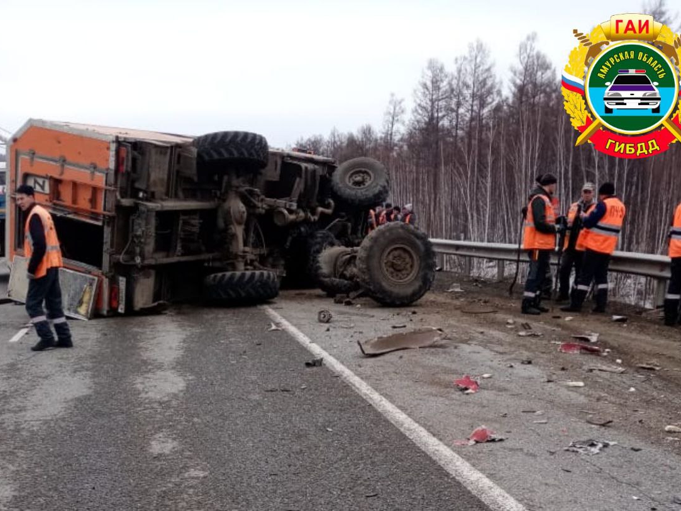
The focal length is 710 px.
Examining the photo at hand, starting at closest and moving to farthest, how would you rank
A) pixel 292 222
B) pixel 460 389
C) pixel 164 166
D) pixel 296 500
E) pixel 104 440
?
1. pixel 296 500
2. pixel 104 440
3. pixel 460 389
4. pixel 164 166
5. pixel 292 222

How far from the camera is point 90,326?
8863 millimetres

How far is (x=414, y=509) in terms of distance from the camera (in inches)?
131

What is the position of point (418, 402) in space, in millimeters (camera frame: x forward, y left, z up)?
(5143, -566, -1066)

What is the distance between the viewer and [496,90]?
115ft

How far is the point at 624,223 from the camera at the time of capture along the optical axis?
22747 mm

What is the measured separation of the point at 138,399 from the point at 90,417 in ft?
1.72

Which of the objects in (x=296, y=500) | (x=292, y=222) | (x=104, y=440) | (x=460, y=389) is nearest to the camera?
(x=296, y=500)

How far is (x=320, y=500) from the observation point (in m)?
3.44

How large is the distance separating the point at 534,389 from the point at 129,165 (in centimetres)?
615

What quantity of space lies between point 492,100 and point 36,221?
3036 cm

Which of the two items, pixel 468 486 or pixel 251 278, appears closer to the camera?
pixel 468 486

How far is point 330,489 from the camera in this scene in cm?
358

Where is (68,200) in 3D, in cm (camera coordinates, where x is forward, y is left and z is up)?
(969, 376, 76)

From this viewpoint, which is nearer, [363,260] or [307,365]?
[307,365]

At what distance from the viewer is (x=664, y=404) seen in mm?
5216

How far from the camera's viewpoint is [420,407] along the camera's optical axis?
5002 millimetres

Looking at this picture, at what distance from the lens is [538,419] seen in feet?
15.7

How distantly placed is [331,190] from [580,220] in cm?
465

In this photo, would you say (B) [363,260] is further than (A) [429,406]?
Yes

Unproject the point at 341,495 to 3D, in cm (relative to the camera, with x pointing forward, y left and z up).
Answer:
(349, -1, -119)

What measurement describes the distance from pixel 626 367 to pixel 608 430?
2090 mm

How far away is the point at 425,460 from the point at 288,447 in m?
0.83
